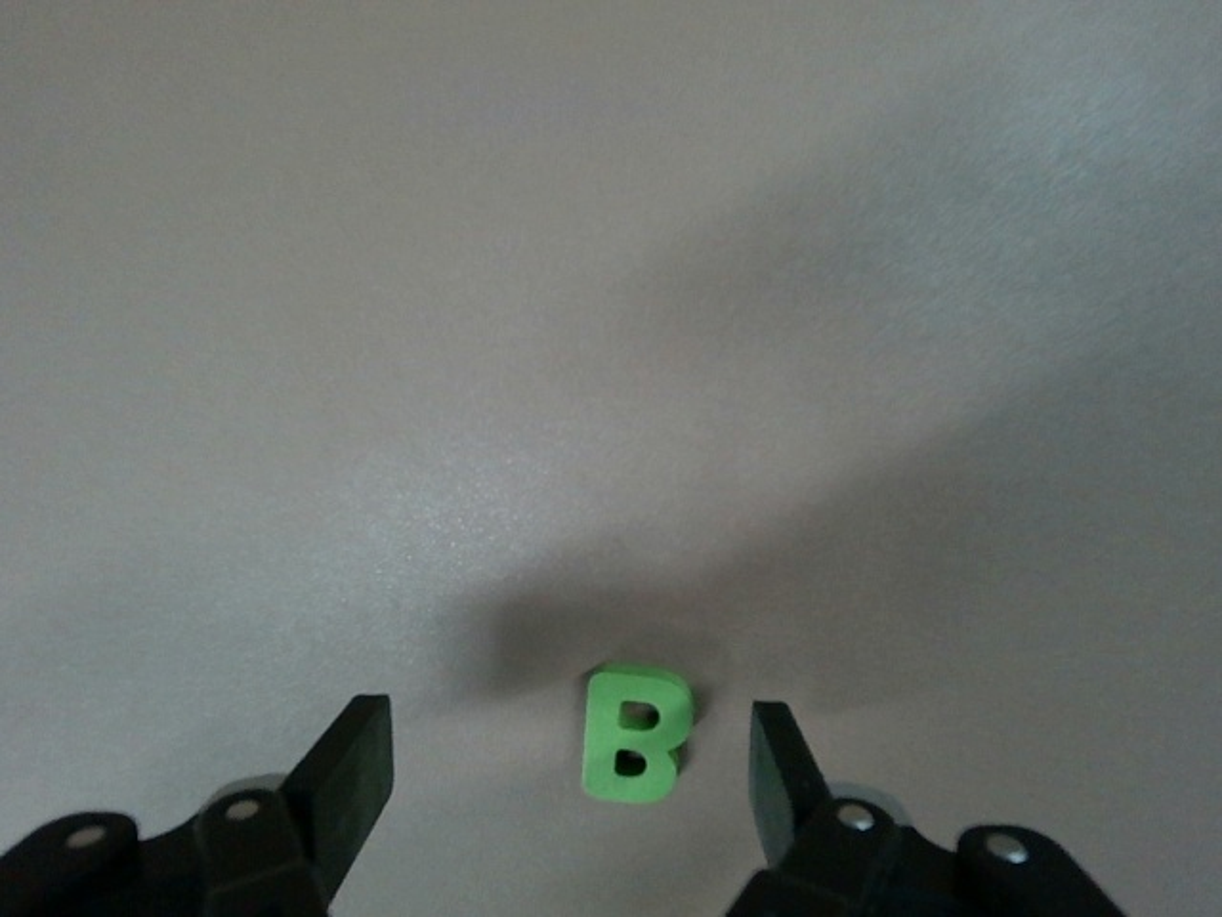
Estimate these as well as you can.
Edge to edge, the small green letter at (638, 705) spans 24 millimeters.
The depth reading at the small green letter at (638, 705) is 182 millimeters.
